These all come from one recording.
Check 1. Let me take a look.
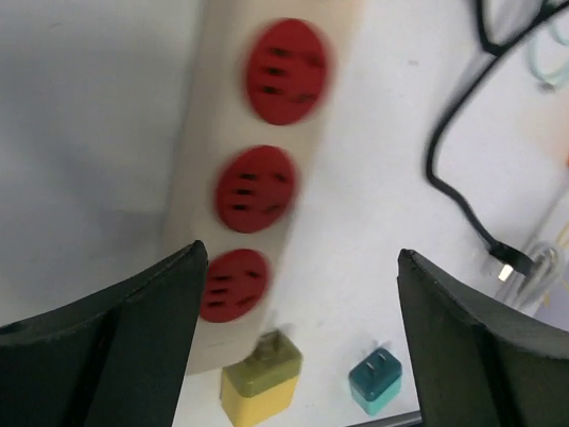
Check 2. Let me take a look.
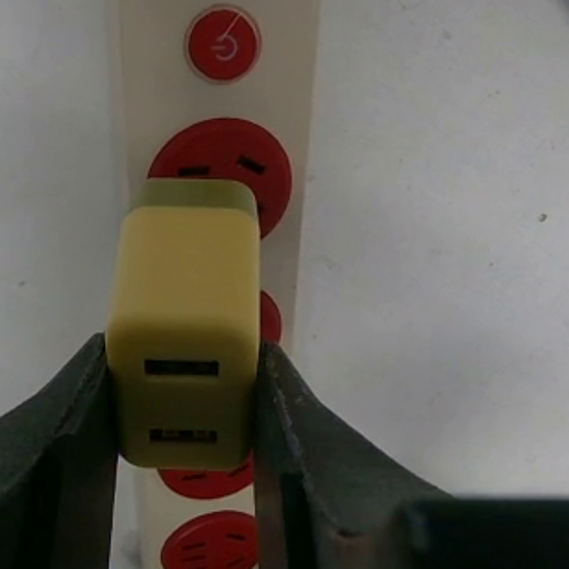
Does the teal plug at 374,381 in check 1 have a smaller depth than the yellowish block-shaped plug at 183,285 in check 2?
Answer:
No.
